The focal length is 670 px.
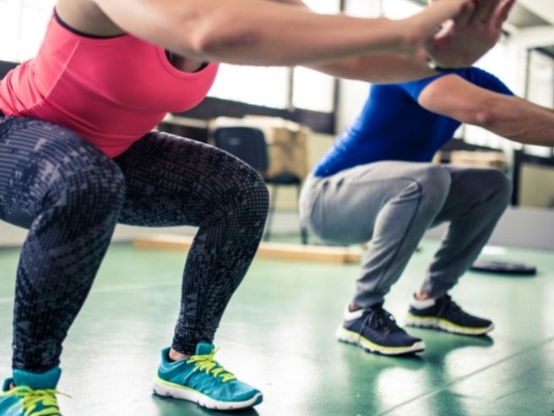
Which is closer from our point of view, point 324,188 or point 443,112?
point 443,112

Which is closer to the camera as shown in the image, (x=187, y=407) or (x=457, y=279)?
(x=187, y=407)

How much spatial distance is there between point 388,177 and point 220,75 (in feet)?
13.9

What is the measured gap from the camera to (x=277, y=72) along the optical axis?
662 cm

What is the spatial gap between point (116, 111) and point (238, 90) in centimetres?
508

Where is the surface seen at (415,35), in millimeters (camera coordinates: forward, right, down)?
(780, 160, -200)

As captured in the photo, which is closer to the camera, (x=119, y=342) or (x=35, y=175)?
(x=35, y=175)

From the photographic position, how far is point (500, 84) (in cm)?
191

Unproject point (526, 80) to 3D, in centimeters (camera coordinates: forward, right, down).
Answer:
(1054, 390, -198)

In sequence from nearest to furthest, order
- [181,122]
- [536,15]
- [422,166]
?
[422,166] < [181,122] < [536,15]

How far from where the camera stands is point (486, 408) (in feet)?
4.42

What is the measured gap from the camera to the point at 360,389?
1455 mm

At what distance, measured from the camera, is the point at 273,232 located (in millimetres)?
6184

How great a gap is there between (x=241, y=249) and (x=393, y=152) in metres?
0.82

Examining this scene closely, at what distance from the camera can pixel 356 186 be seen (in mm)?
1919

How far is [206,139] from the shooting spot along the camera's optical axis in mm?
5354

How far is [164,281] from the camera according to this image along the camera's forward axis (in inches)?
116

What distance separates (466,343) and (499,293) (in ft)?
3.58

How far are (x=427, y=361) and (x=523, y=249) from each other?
14.3 ft

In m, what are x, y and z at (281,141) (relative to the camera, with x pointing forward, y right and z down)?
(4.99, 0.03, -0.49)

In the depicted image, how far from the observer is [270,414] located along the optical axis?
1.26 meters

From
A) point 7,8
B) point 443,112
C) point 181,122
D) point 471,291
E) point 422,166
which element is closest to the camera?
point 443,112

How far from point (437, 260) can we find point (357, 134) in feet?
1.62
